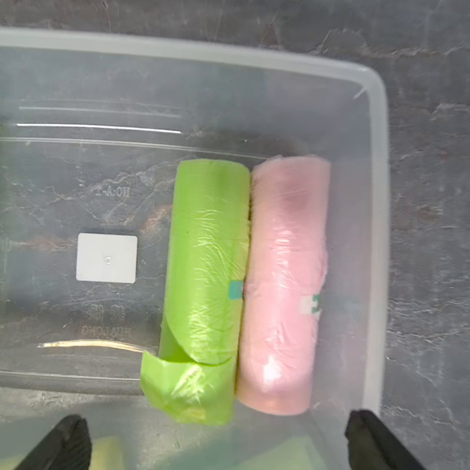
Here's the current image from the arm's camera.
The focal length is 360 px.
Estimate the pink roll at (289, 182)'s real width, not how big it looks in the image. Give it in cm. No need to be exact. Approximately 4 centimeters.
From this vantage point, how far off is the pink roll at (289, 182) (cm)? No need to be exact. Approximately 21 centimeters.
